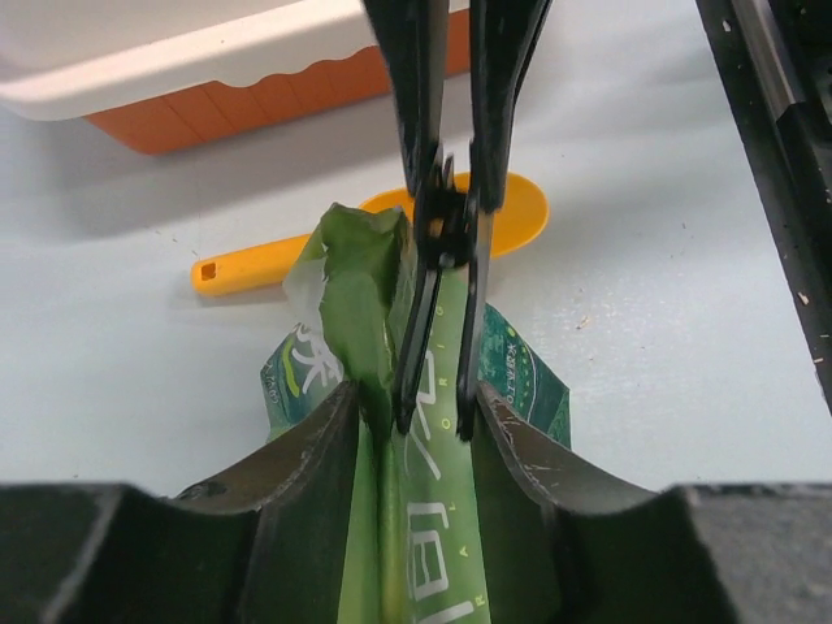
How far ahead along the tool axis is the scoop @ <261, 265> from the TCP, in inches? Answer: 6.0 inches
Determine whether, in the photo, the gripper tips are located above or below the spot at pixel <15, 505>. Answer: above
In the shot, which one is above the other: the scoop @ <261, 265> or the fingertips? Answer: the scoop @ <261, 265>
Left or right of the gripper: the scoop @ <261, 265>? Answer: left
